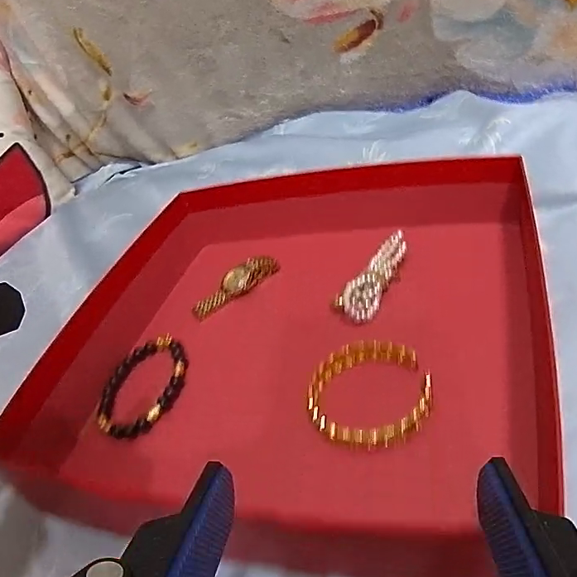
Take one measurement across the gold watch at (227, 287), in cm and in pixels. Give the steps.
True size ≈ 5.9 cm
Endpoints: (194, 307), (274, 260)
Apparent size = sqrt((274 - 194)^2 + (307 - 260)^2) = 93 px
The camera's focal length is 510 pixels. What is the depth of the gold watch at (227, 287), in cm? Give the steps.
Distance = focal length * true size / apparent size = 510 * 5.9 / 93 = 32.4 cm
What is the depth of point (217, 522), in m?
0.10
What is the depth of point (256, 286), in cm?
32.0
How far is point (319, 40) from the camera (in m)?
0.41
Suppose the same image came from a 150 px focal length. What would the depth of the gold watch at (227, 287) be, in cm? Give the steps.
Distance = focal length * true size / apparent size = 150 * 5.9 / 93 = 9.5 cm
